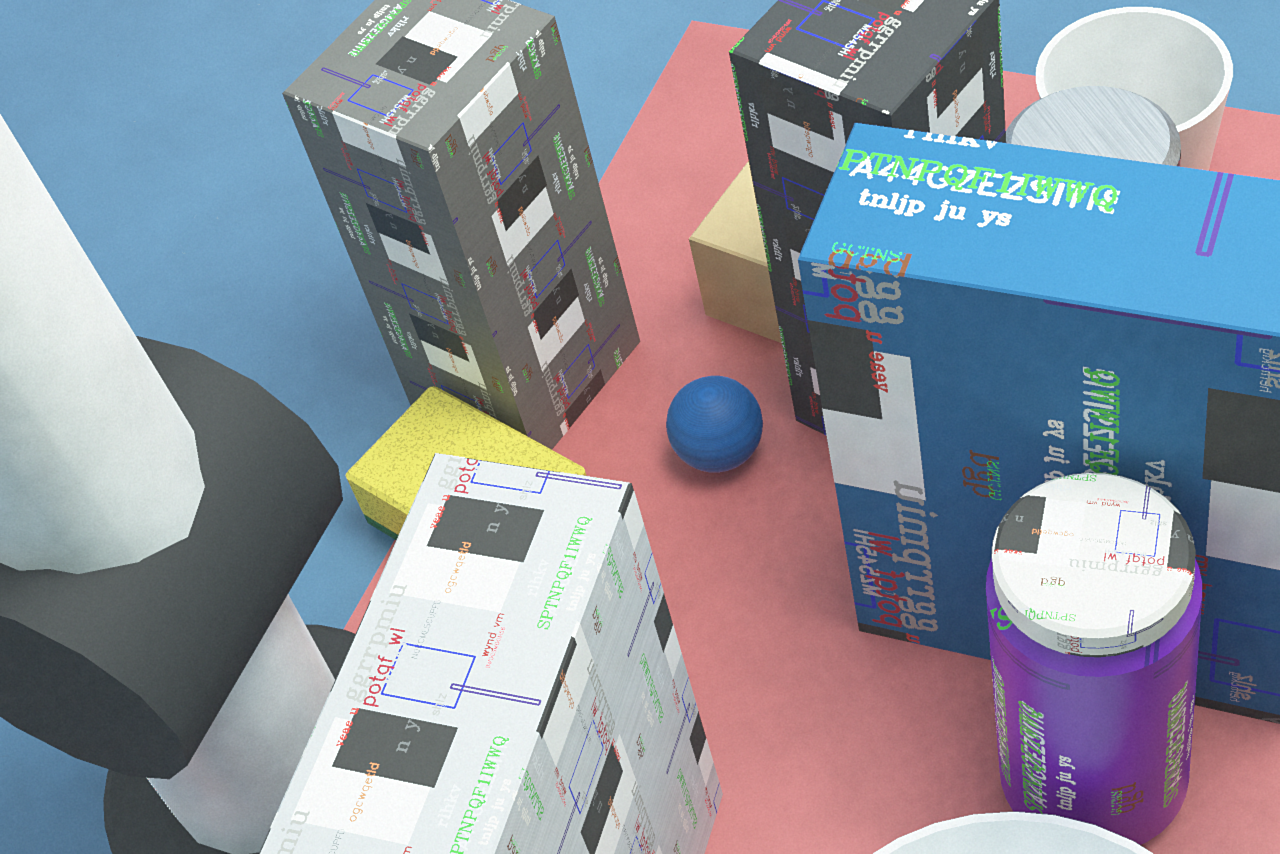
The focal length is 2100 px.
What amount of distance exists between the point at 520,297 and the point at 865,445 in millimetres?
179

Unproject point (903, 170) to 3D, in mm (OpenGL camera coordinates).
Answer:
(83, 81, -662)

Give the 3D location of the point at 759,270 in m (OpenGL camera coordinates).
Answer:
(0.050, 0.065, -0.876)

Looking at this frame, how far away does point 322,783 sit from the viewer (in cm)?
58.2

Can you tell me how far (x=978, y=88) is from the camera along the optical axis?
73.4 centimetres

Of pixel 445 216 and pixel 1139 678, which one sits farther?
pixel 445 216

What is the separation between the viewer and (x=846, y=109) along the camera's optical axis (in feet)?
2.304

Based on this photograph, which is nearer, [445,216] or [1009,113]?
[445,216]

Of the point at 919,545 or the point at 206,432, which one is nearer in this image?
the point at 206,432

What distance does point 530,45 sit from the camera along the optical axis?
0.772 metres

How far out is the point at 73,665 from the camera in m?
0.620

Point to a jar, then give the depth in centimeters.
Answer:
(1095, 653), 63.7 centimeters

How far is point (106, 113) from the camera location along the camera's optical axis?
1083mm

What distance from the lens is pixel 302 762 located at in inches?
23.12

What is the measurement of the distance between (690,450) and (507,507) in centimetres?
23.0

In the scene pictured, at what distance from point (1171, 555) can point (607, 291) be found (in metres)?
0.315

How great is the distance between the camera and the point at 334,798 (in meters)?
0.578

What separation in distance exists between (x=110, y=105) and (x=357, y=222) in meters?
0.324
